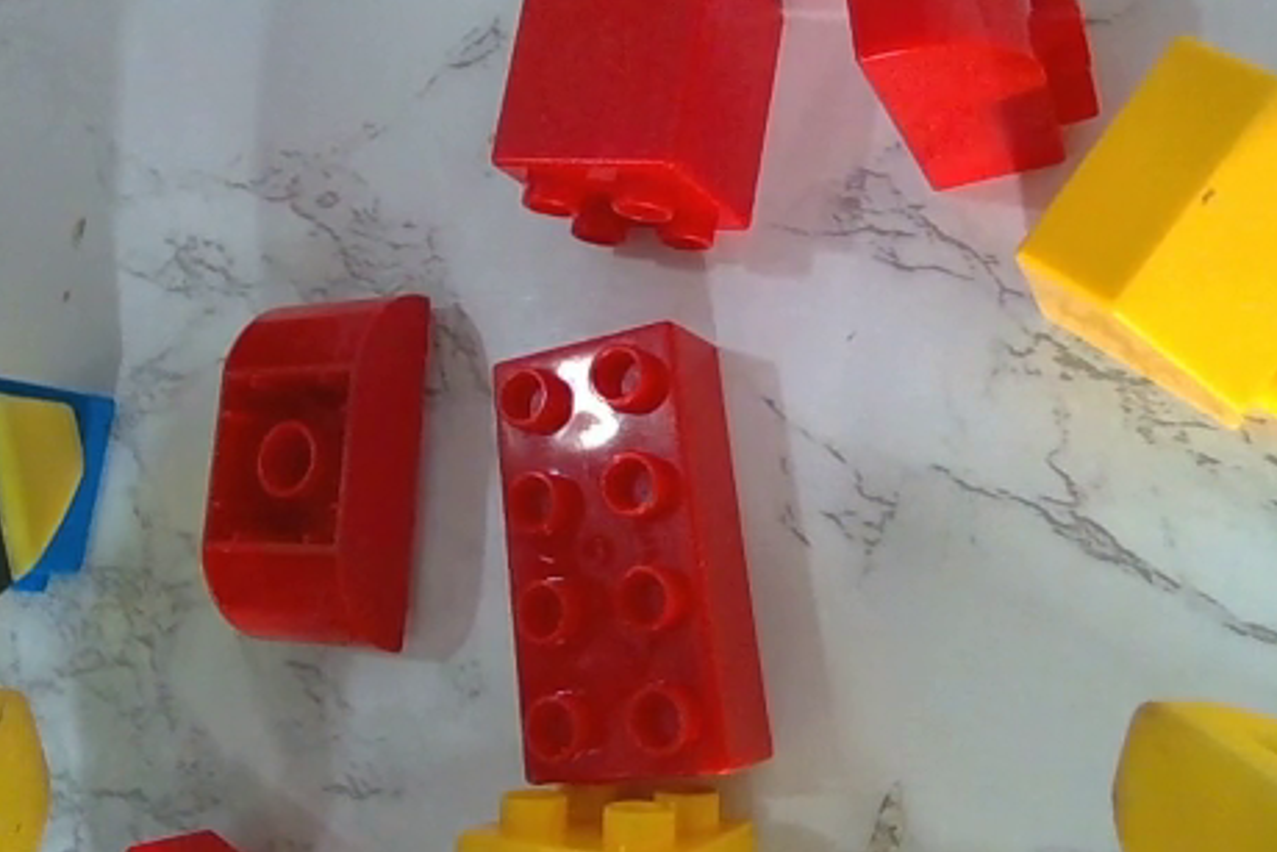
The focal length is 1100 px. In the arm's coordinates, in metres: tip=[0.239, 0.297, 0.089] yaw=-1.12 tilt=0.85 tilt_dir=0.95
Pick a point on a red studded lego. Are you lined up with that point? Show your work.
Red studded lego: at (634, 603)
Where the gripper would land if lowered vertically: (835, 718)
Offset right in the image ≈ -0.021 m
Offset up in the image ≈ 0.016 m
Image right, in the arm's axes = (cos(yaw), sin(yaw)) = (cos(-1.12), sin(-1.12)) = (0.436, -0.900)
Image up, in the arm's axes = (-sin(yaw), cos(yaw)) = (0.900, 0.436)
Move = offset right × image right + offset up × image up = -0.021 × (0.436, -0.900) + 0.016 × (0.900, 0.436) = (0.005, 0.026) m
New position = tip + move = (0.239, 0.297) + (0.005, 0.026) = (0.244, 0.323) m
Distance to move = √(0.005² + 0.026²) = 0.026 m
Lined up (within 0.02 m)? 0.026 ≥ 0.02, so no
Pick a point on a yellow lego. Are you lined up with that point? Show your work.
Yellow lego: at (1225, 212)
Where the gripper would land if lowered vertically: (835, 718)
Offset right in the image ≈ 0.056 m
Offset up in the image ≈ 0.056 m
Image right, in the arm's axes = (cos(yaw), sin(yaw)) = (cos(-1.12), sin(-1.12)) = (0.436, -0.900)
Image up, in the arm's axes = (-sin(yaw), cos(yaw)) = (0.900, 0.436)
Move = offset right × image right + offset up × image up = 0.056 × (0.436, -0.900) + 0.056 × (0.900, 0.436) = (0.075, -0.026) m
New position = tip + move = (0.239, 0.297) + (0.075, -0.026) = (0.314, 0.271) m
Distance to move = √(0.075² + (-0.026)²) = 0.079 m
Lined up (within 0.02 m)? 0.079 ≥ 0.02, so no
